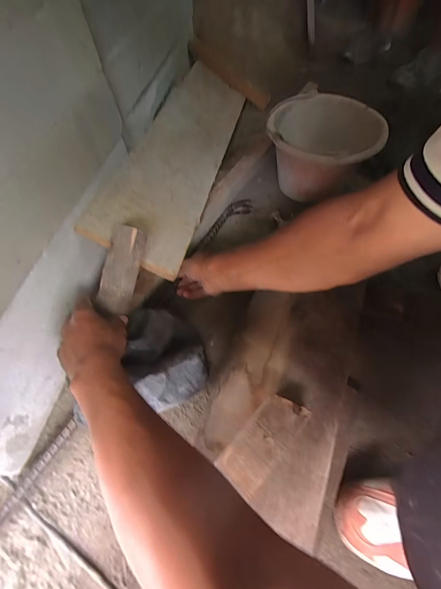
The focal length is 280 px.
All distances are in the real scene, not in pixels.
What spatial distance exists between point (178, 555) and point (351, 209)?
31.7 cm

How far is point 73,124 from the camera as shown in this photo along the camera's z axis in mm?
440

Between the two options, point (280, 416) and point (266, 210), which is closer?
point (280, 416)

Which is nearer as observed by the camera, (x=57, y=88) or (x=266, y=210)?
(x=57, y=88)

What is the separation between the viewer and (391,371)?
20.24 inches

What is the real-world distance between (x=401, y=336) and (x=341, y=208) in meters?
0.364

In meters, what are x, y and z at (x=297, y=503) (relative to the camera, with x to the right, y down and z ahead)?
(0.098, 0.265, 0.359)

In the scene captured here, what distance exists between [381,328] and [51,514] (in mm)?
634

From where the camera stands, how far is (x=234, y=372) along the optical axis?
43.8 cm

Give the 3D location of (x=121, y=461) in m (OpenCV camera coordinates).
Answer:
(-0.075, 0.126, 0.213)

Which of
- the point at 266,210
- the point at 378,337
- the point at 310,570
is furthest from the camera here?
the point at 266,210

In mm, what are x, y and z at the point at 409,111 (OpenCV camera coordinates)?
(503, -487, 754)

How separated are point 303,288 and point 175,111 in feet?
2.011

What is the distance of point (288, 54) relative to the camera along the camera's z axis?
98.8 centimetres

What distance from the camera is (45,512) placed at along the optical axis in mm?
424

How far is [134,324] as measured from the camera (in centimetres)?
49.0

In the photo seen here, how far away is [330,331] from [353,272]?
0.196 m

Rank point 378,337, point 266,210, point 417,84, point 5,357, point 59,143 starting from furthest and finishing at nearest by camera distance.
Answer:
point 417,84 > point 266,210 > point 378,337 > point 59,143 > point 5,357

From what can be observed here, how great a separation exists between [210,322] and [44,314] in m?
0.295

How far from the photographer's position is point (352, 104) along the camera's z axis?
64.8 cm

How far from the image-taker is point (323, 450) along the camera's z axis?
0.385 m

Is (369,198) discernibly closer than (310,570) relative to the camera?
No

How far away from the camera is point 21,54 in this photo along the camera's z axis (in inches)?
13.42
